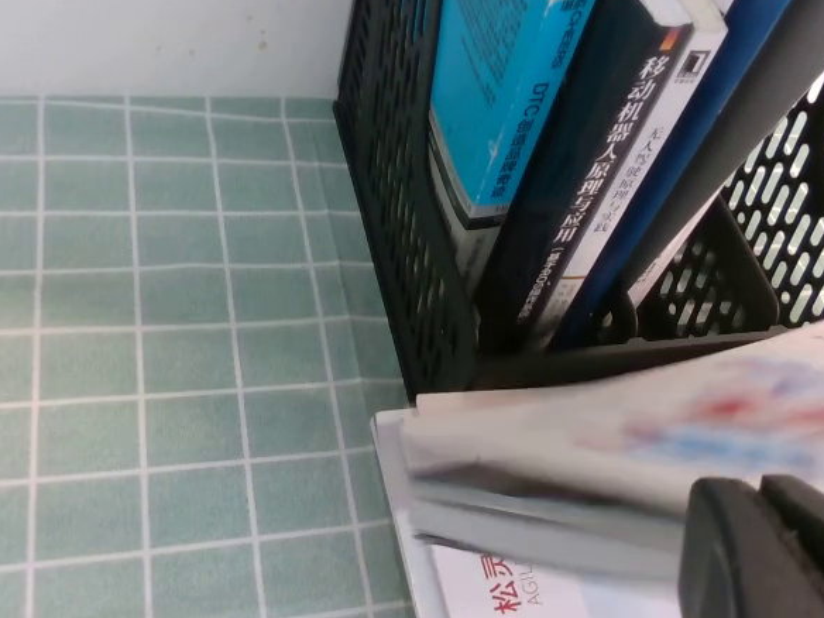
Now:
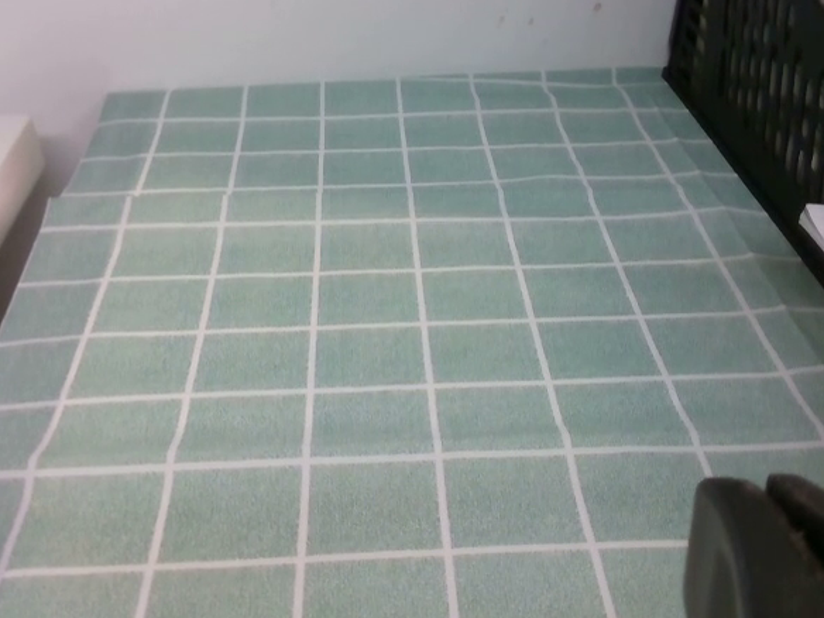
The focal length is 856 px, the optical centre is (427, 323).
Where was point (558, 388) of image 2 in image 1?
[154, 559]
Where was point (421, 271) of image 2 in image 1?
[38, 405]
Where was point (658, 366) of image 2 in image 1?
[251, 523]
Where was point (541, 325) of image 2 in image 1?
[151, 476]
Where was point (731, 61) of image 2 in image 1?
[376, 153]
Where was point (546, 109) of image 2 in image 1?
[204, 158]
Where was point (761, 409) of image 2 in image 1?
[327, 571]
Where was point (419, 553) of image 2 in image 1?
out of view
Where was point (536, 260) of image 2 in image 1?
[162, 385]
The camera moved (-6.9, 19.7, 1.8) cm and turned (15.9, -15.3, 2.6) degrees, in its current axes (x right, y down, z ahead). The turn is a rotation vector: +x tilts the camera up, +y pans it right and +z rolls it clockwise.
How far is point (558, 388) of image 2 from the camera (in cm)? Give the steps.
In image 1: (154, 559)
Lens distortion: small
Without the rotation = (154, 559) rotated by (-15.9, 15.3, -2.6) degrees = (391, 833)
Disparity in y = 833 - 388 = 445 px
Pixels from centre = 833 - 323 = 510 px
Depth = (focal length × move down - pixels from centre × move ahead) / disparity = (856 × 19.7 - 510 × 1.8) / 445 = (16863.2 - 918) / 445 = 15945.2 / 445 = 35.8 cm
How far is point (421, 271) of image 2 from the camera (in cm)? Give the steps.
In image 1: (38, 405)
Lens distortion: small
Without the rotation = (38, 405) rotated by (-15.9, 15.3, -2.6) degrees = (283, 655)
Disparity in y = 655 - 271 = 384 px
Pixels from centre = 655 - 323 = 332 px
Depth = (focal length × move down - pixels from centre × move ahead) / disparity = (856 × 19.7 - 332 × 1.8) / 384 = (16863.2 - 597.6) / 384 = 16265.6 / 384 = 42.4 cm
